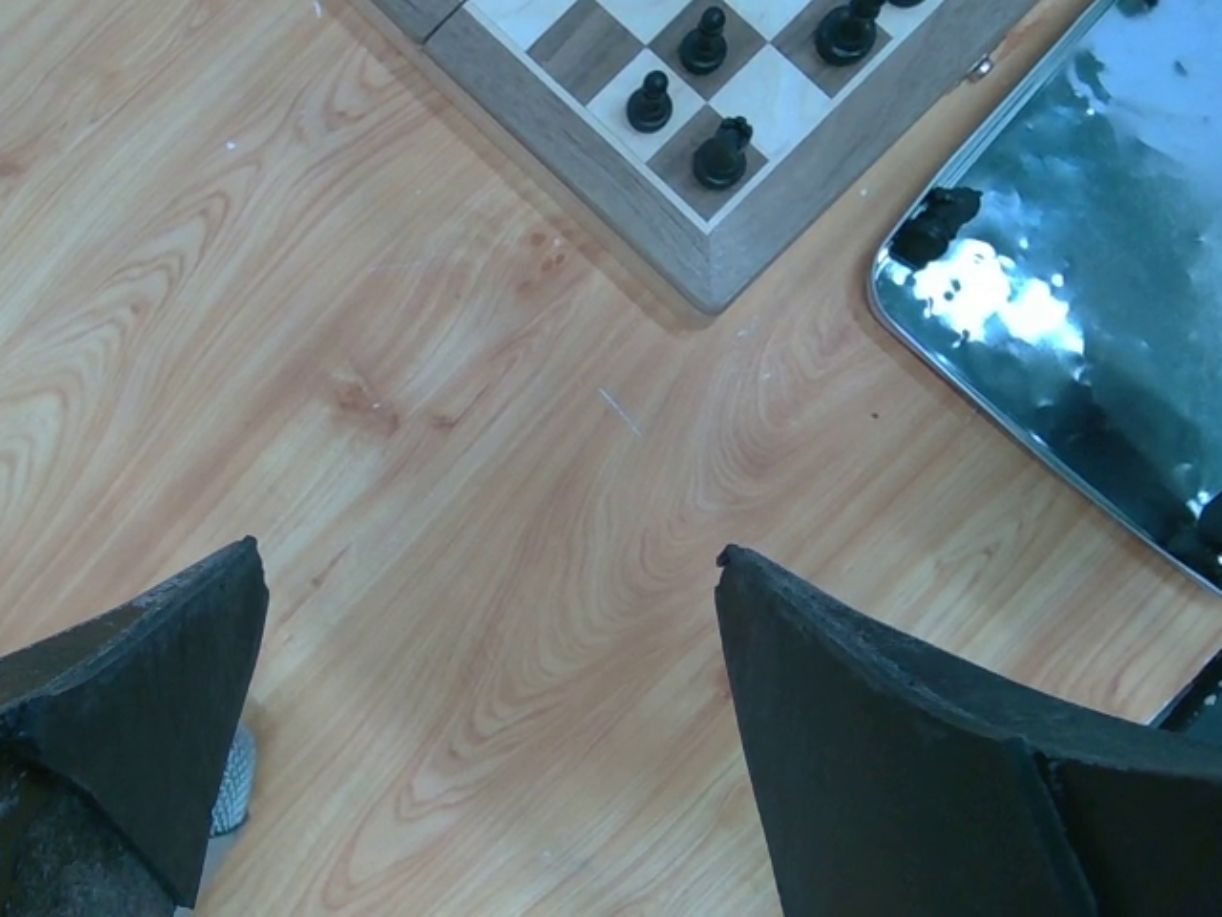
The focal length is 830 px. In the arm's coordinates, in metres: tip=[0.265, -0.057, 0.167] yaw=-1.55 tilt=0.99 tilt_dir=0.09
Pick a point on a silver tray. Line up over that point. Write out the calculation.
Silver tray: at (1098, 314)
Where the gripper would land: (538, 552)
Offset right in the picture ~ 0.201 m
Offset up in the picture ~ 0.086 m
Picture right, in the arm's axes = (cos(yaw), sin(yaw)) = (cos(-1.55), sin(-1.55)) = (0.021, -1.000)
Picture up, in the arm's axes = (-sin(yaw), cos(yaw)) = (1.000, 0.021)
Move = offset right * picture right + offset up * picture up = 0.201 * (0.021, -1.000) + 0.086 * (1.000, 0.021) = (0.090, -0.199) m
New position = tip + move = (0.265, -0.057) + (0.090, -0.199) = (0.355, -0.256) m
Length of the move = sqrt(0.090**2 + (-0.199)**2) = 0.218 m
Lined up before the move (within 0.02 m)? 0.218 >= 0.02, so no
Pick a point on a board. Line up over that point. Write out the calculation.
Board: at (547, 62)
Where the gripper would land: (538, 552)
Offset right in the picture ~ 0.005 m
Offset up in the picture ~ 0.173 m
Picture right, in the arm's axes = (cos(yaw), sin(yaw)) = (cos(-1.55), sin(-1.55)) = (0.021, -1.000)
Picture up, in the arm's axes = (-sin(yaw), cos(yaw)) = (1.000, 0.021)
Move = offset right * picture right + offset up * picture up = 0.005 * (0.021, -1.000) + 0.173 * (1.000, 0.021) = (0.173, -0.001) m
New position = tip + move = (0.265, -0.057) + (0.173, -0.001) = (0.438, -0.058) m
Length of the move = sqrt(0.173**2 + (-0.001)**2) = 0.173 m
Lined up before the move (within 0.02 m)? 0.173 >= 0.02, so no
